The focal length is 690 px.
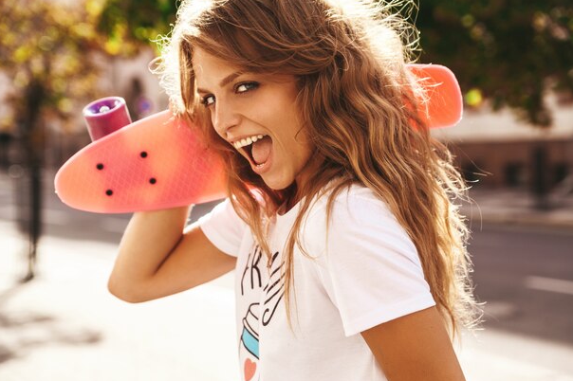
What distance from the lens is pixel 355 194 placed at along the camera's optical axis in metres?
1.10

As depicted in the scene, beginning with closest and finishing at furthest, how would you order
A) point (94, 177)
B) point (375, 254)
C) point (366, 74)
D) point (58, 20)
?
point (375, 254), point (366, 74), point (94, 177), point (58, 20)

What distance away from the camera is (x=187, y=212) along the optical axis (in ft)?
5.62

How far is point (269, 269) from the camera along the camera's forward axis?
1319mm

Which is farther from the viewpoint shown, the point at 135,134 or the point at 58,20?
the point at 58,20

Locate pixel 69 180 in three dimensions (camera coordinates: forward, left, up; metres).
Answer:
(1.62, 0.51, 0.02)

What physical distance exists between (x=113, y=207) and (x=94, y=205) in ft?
0.15

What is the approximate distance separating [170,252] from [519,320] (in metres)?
4.60

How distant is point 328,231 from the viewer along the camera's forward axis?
107 cm

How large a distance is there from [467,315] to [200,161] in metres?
0.72

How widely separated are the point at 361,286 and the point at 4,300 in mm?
5366

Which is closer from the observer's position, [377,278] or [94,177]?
[377,278]

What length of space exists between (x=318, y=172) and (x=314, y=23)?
0.90 feet

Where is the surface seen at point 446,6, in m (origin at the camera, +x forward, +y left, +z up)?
(7.15, -1.65, 1.90)

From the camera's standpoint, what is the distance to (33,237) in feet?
23.3

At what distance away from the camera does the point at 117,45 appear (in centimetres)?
790

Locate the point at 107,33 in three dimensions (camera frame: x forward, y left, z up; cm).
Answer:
(754, 194, 170)

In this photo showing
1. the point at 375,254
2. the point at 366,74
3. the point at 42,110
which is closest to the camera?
the point at 375,254

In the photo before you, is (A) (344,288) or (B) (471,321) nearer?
(A) (344,288)

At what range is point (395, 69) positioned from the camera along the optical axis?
136 cm

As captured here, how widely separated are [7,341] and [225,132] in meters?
3.71

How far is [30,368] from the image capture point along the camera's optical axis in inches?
154

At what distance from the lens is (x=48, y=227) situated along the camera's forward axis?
12805mm
